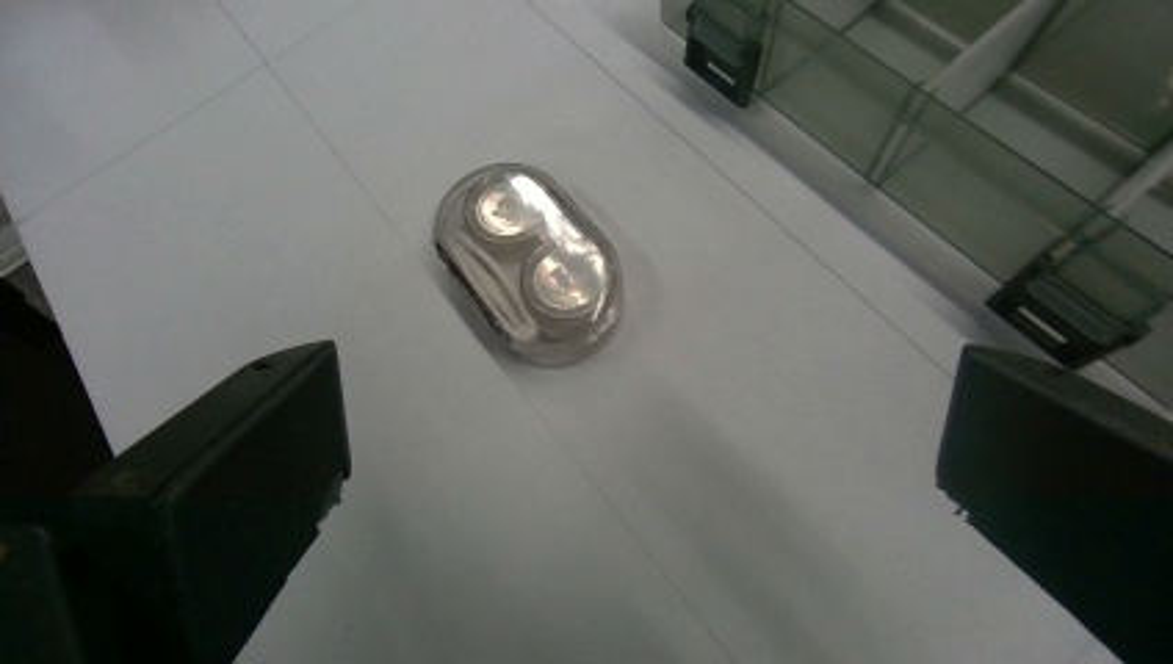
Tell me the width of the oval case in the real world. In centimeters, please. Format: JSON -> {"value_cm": 4.0}
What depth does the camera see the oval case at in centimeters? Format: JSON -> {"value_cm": 16.7}
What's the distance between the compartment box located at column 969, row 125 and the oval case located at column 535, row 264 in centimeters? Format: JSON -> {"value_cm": 11.1}
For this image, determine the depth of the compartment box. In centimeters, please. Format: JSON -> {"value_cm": 13.8}
